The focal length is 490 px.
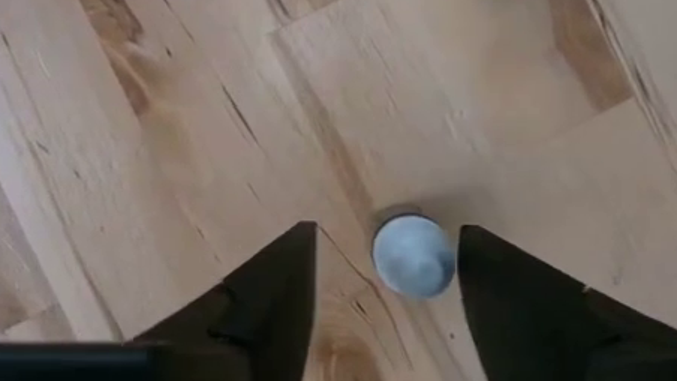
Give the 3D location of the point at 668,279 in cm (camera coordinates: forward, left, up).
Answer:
(13.7, -9.5, -2.6)

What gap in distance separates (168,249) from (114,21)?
0.067 m

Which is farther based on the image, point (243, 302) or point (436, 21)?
point (436, 21)

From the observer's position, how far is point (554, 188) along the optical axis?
0.449ft

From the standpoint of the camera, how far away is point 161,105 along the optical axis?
139 millimetres

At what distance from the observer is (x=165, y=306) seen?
0.141 meters

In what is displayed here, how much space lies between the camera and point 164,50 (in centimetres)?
13.8

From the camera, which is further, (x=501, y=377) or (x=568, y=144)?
(x=568, y=144)

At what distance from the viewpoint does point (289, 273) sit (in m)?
0.078

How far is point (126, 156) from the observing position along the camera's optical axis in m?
0.140

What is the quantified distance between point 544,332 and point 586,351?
0.010m

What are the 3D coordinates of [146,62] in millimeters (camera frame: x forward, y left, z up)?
(138, 55, 37)

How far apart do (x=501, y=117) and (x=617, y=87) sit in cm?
3.5

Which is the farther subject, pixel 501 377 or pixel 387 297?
pixel 387 297

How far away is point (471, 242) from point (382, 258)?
1.9cm

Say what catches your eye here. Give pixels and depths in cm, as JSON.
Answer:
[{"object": "small bottle", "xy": [411, 255], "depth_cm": 9.8}]

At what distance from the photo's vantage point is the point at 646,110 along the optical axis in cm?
13.5

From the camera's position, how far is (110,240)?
14.1cm
